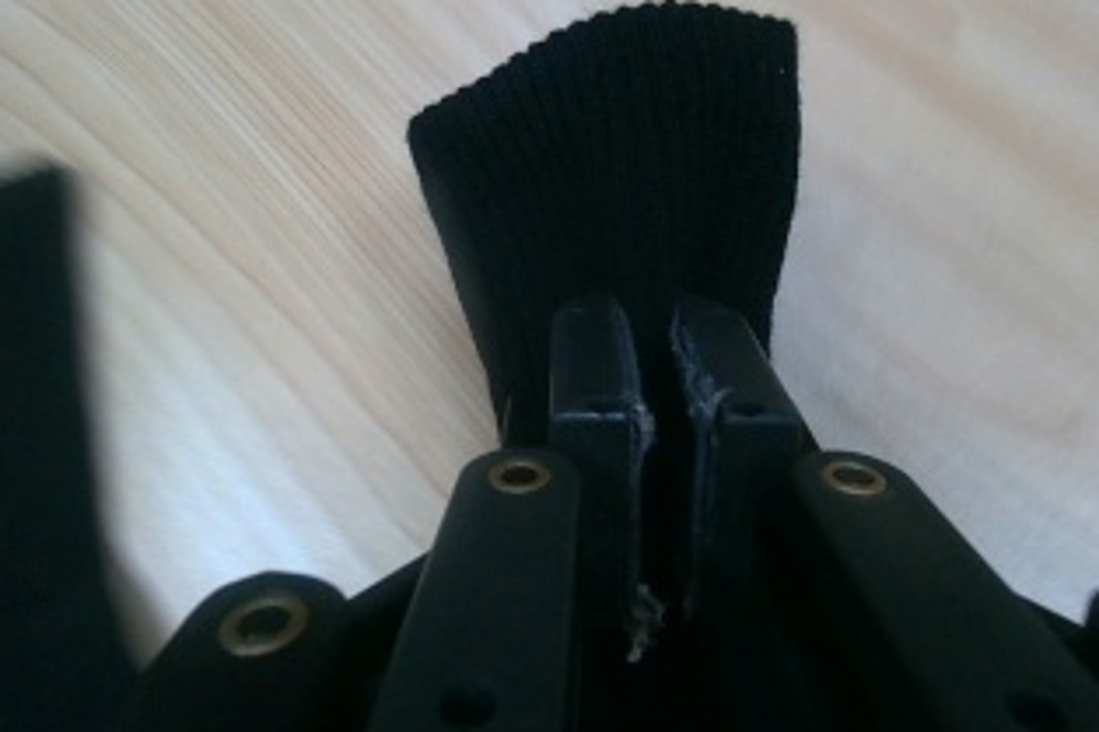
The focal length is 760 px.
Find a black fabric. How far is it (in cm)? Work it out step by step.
Position in the image: (607, 159)
Opposite edges: (452, 268), (796, 159)
Span in the image = √((796 - 452)² + (268 - 159)²) = 361 px
Physical span ≈ 5.7 cm
Distance from the camera = focal length × physical span / span in the image = 760 × 5.7 / 361 = 12.0 cm
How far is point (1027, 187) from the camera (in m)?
0.166
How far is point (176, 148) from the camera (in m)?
0.181
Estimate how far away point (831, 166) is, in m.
0.170
